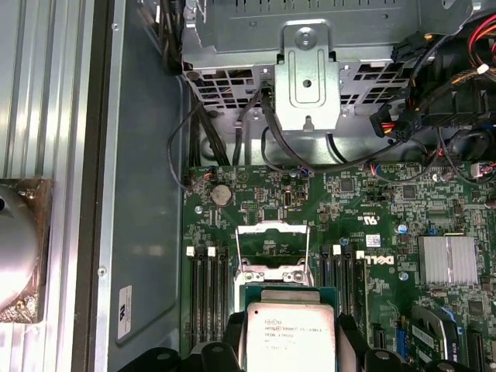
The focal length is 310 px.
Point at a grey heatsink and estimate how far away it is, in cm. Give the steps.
Location: (448, 260)
Edges: (419, 261), (475, 259)
Span in the image = √((475 - 419)² + (261 - 259)²) = 56 px
True span ≈ 4.7 cm
Depth = focal length × true span / span in the image = 310 × 4.7 / 56 = 26.0 cm
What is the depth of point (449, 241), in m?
0.275
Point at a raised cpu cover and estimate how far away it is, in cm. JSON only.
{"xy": [256, 229], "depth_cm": 25.6}
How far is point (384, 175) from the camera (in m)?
0.295
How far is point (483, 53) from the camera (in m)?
0.209
